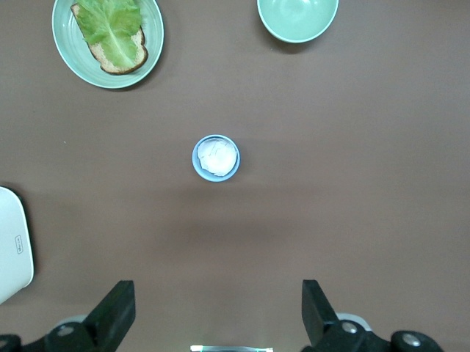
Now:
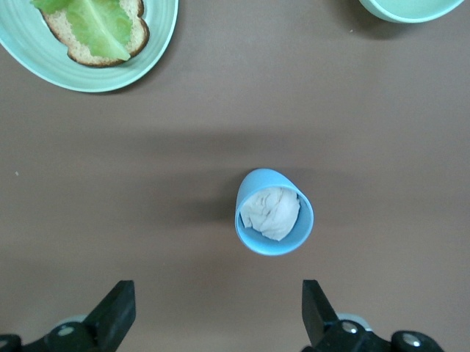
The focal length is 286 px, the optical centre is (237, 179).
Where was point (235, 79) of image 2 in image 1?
[200, 80]
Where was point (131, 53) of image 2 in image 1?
[136, 65]
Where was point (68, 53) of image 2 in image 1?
[101, 66]
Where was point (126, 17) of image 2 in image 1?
[134, 45]
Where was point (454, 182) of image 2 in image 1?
[356, 148]
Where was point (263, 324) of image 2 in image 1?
[227, 258]
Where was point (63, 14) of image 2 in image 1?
[99, 44]
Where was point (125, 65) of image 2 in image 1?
[133, 73]
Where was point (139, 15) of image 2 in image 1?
[142, 44]
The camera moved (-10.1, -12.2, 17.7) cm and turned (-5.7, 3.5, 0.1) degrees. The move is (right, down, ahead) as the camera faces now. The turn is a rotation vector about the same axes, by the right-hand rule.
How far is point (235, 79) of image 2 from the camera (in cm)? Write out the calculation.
In image 1: (200, 80)
Lens distortion: small
With the camera's turn undone = (200, 80) rotated by (5.7, -3.5, -0.1) degrees = (180, 46)
Parallax in x = 180 − 235 = -55 px
Pixels from centre = 180 − 237 = -57 px
Depth = (focal length × move right − pixels from centre × move ahead) ÷ parallax = (286 × (-10.1) − (-57) × 17.7) ÷ (-55) = (-2888.6 − (-1008.9)) ÷ (-55) = -1879.7 ÷ (-55) = 34.2 cm
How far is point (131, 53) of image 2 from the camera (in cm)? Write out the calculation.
In image 1: (136, 65)
Lens distortion: small
With the camera's turn undone = (136, 65) rotated by (5.7, -3.5, -0.1) degrees = (110, 27)
Parallax in y = 27 − 53 = -26 px
Pixels from centre = 27 − 179 = -152 px
Depth = (focal length × move down − pixels from centre × move ahead) ÷ parallax = (286 × (-12.2) − (-152) × 17.7) ÷ (-26) = (-3489.2 − (-2690.4)) ÷ (-26) = -798.8 ÷ (-26) = 30.7 cm
